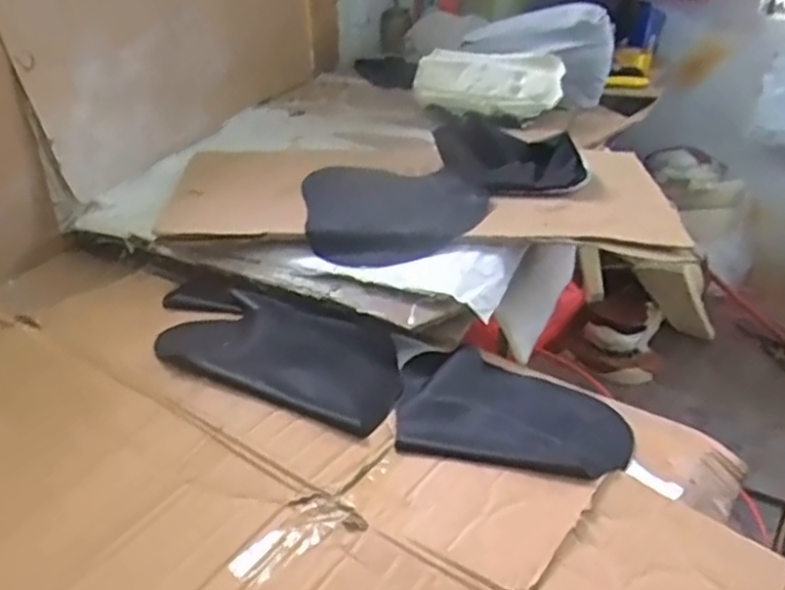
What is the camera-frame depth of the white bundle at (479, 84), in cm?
150.0
